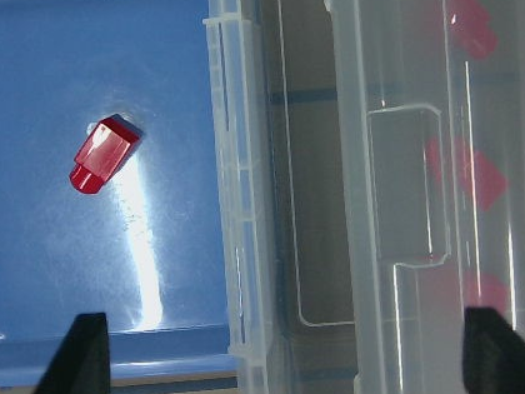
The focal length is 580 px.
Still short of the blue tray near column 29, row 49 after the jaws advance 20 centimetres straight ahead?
yes
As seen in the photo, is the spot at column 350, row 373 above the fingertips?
no
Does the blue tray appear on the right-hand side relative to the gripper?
no
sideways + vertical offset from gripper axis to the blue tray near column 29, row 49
left 18.2 centimetres, up 7.4 centimetres
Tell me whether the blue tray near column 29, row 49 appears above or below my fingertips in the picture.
above
